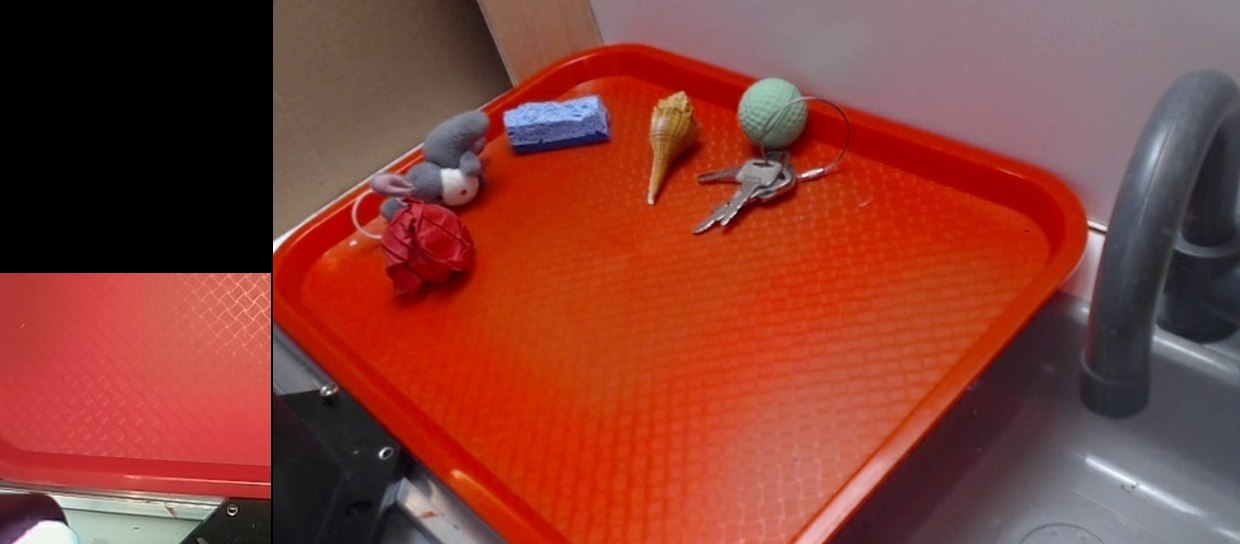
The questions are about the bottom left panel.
Question: Distance of the red tray near (5, 313) from the lens?
Answer: 30.8cm

Question: Please tell me the depth of the point at (169, 413) as seen from the camera.
Answer: 28.3cm

Question: How far does the point at (233, 476) lie from the point of view of this shot?
Answer: 26.3cm

Question: what is distance of the point at (86, 411) to the camera
Answer: 29.5cm

Question: i need the depth for the point at (1, 352)
Answer: 30.8cm

